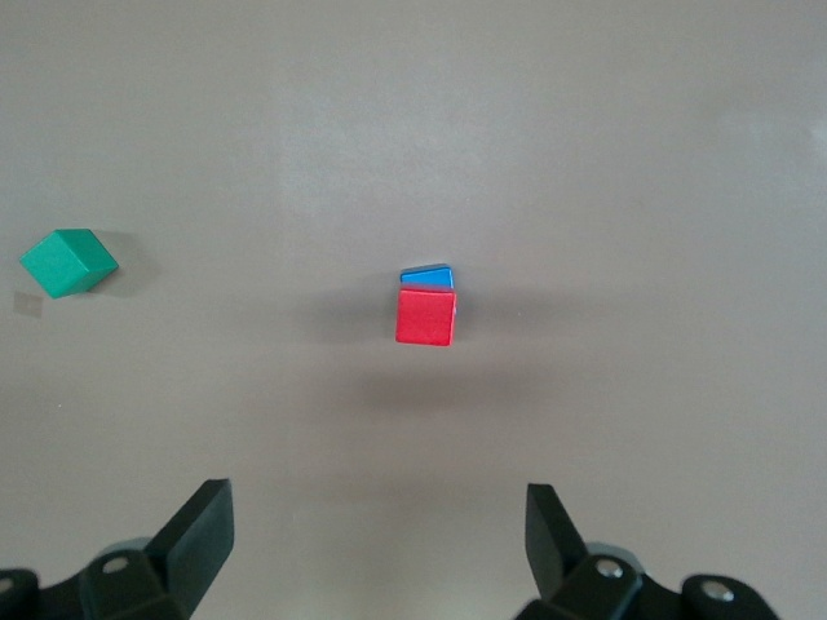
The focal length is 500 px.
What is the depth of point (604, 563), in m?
0.102
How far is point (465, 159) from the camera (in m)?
0.507
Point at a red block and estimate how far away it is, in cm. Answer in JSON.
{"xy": [427, 309], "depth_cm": 43.7}
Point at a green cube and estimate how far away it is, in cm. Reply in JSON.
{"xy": [70, 261], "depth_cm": 47.4}
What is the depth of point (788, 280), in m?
0.533
